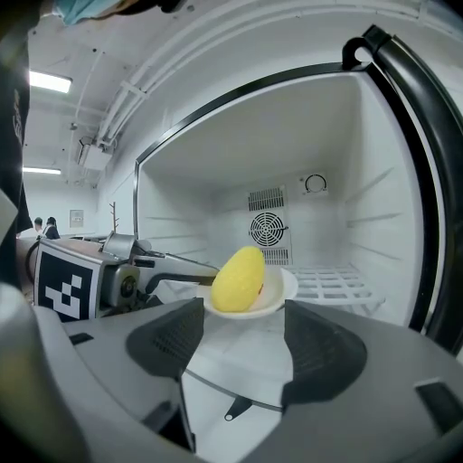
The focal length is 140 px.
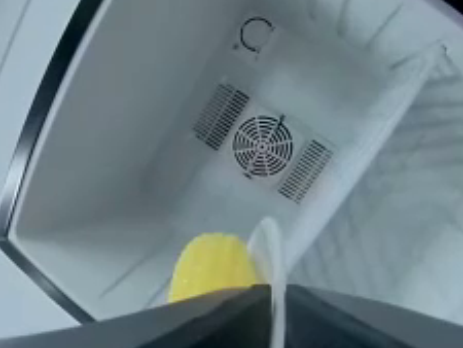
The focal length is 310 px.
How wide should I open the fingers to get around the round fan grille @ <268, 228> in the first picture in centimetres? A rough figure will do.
8
